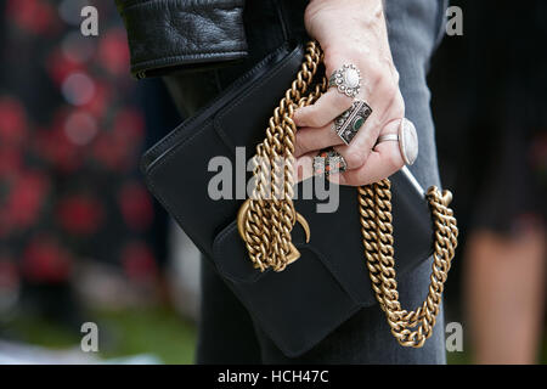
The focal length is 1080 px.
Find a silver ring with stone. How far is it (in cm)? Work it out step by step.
Position in the image: (404, 140)
Edge pixels: (399, 124), (413, 162)
Span in the image = sqrt((413 - 399)^2 + (162 - 124)^2) = 40 px
Actual span: about 3.1 cm
Distance = focal length * actual span / span in the image = 1080 * 3.1 / 40 = 83.7 cm
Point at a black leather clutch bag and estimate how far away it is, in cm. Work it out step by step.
Position in the image: (332, 235)
Edge pixels: (191, 118), (359, 308)
Span in the image = sqrt((359 - 191)^2 + (308 - 118)^2) = 254 px
Actual span: about 20.1 cm
Distance = focal length * actual span / span in the image = 1080 * 20.1 / 254 = 85.5 cm
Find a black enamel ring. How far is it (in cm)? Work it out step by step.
Position in the image: (351, 120)
Edge pixels: (339, 136), (365, 102)
Span in the image = sqrt((365 - 339)^2 + (136 - 102)^2) = 43 px
Actual span: about 3.2 cm
Distance = focal length * actual span / span in the image = 1080 * 3.2 / 43 = 80.4 cm
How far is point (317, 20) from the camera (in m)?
0.825
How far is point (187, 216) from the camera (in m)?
0.856
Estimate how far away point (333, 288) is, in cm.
87.4
